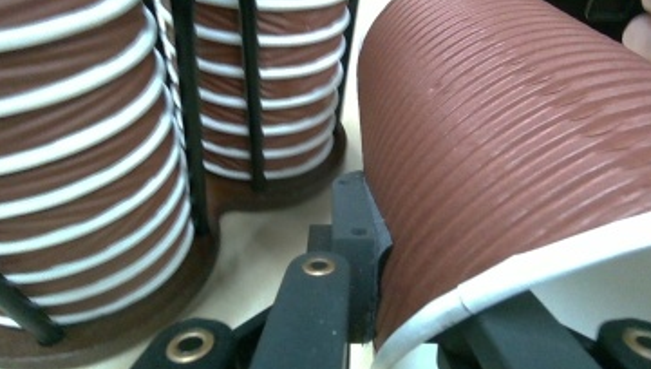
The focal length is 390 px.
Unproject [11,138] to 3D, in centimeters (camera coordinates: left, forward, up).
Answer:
(7.4, 9.4, 1.1)

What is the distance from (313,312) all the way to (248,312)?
0.117 meters

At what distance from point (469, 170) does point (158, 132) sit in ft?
0.329

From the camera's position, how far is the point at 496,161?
69 mm

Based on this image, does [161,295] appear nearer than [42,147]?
No

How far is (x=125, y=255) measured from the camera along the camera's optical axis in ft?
0.449

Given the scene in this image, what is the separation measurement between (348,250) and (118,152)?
0.255 ft

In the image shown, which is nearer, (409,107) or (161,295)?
(409,107)

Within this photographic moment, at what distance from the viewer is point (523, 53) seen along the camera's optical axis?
0.267 ft

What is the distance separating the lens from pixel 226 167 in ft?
0.659

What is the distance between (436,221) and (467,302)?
0.64 inches

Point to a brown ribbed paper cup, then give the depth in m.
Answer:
(530, 125), 0.069 m

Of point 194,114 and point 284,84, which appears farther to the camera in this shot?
point 284,84

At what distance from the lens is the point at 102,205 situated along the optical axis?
11.9cm

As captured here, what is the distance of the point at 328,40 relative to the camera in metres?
0.173

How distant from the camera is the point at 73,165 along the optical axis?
0.107m

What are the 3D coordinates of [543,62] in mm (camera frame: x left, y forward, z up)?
(-44, 78, 25)

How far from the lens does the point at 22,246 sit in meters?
0.112
